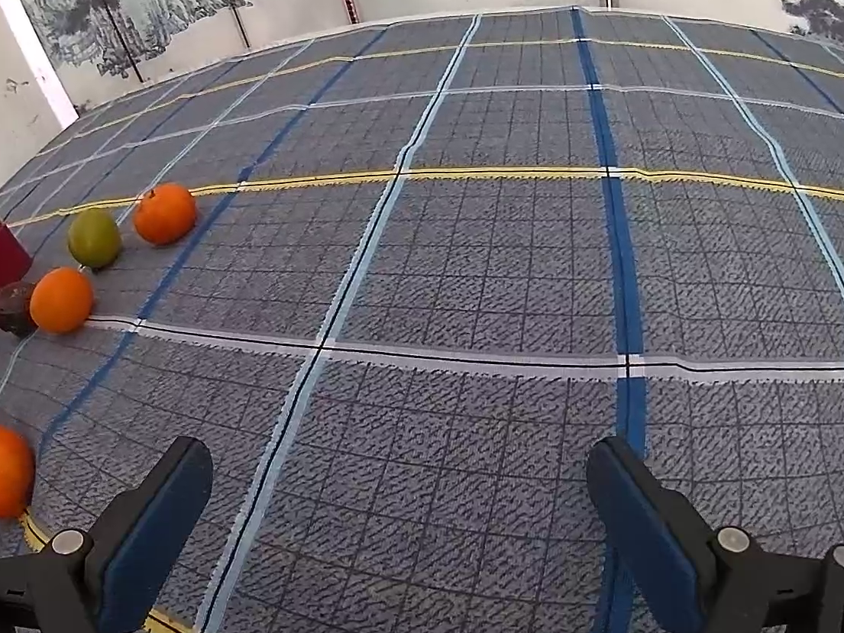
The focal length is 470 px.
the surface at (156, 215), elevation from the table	2 cm.
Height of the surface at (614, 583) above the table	0 cm.
